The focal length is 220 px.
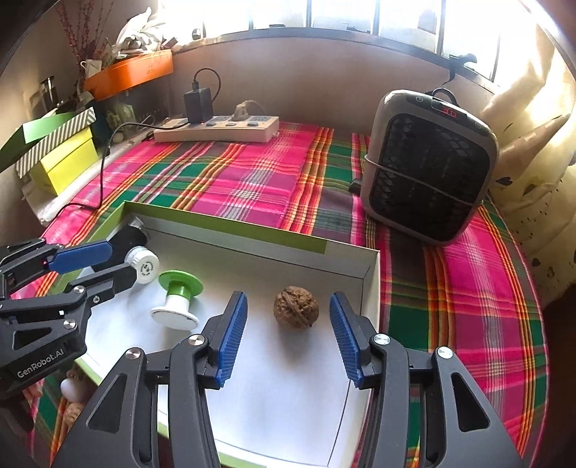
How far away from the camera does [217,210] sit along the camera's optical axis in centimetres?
22.0

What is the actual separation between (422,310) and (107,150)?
63.9cm

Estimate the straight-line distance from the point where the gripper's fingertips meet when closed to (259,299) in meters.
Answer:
0.03

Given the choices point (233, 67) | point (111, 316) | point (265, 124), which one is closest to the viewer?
point (111, 316)

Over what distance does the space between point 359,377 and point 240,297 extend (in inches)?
2.79

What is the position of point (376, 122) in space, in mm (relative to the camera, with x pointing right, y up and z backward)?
(78, 103, -160)

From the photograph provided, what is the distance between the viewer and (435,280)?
0.17 metres

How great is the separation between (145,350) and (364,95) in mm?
519

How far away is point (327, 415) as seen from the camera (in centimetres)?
10.2

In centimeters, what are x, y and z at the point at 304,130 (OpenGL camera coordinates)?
(3.6, 21.3, -38.4)

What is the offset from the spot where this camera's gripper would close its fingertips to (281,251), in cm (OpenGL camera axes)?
(-0.5, 3.0, -3.8)

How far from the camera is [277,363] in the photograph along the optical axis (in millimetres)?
125

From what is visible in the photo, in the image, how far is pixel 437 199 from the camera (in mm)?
154

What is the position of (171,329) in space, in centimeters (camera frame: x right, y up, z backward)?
(-8.3, -6.3, -13.6)

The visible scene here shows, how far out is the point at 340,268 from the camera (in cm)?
16.3

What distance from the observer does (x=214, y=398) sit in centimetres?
10.8

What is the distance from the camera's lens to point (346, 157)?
1.019ft

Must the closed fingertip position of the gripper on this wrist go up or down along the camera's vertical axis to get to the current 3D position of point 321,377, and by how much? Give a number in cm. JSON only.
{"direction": "down", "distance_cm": 4.8}

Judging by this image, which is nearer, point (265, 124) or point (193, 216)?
point (193, 216)

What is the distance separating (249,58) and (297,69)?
118 millimetres

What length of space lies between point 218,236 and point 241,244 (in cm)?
2.1

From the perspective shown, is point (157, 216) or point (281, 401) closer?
point (281, 401)

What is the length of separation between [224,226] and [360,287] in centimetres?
11.5

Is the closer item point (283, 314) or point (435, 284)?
point (283, 314)

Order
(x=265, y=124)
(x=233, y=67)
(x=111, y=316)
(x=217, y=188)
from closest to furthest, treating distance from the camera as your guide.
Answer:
(x=111, y=316), (x=217, y=188), (x=265, y=124), (x=233, y=67)

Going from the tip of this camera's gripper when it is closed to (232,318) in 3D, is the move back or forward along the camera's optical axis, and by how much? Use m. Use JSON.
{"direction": "back", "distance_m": 0.035}

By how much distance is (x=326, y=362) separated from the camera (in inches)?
4.96
